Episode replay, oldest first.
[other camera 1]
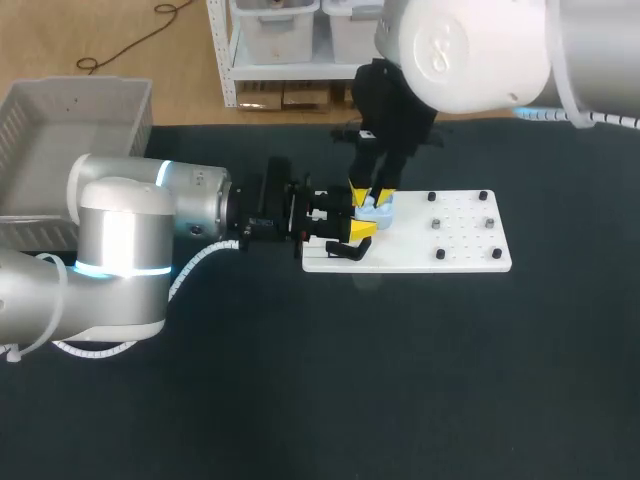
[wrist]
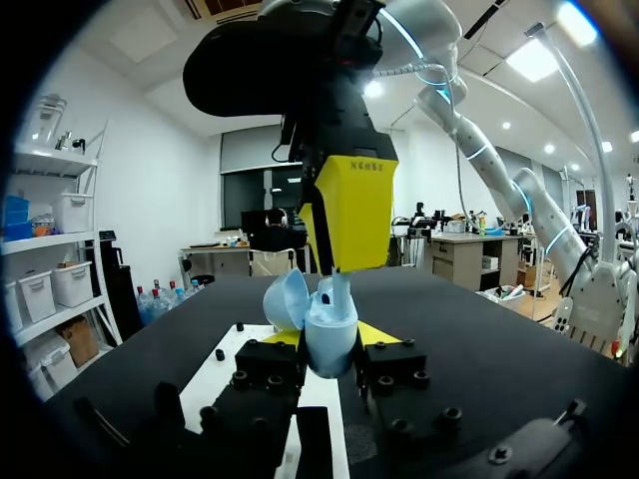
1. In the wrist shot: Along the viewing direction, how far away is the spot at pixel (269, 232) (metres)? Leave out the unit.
1.88
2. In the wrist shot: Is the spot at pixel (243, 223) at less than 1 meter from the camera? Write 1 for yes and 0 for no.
0
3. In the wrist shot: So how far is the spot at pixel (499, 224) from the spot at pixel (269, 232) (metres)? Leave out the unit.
3.37
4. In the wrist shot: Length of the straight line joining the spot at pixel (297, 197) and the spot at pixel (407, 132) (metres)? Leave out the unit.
2.03
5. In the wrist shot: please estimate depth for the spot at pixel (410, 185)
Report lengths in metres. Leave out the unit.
2.91
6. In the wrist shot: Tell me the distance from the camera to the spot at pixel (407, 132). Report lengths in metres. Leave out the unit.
2.82
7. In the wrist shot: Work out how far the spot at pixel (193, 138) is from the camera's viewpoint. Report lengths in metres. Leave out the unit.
2.33
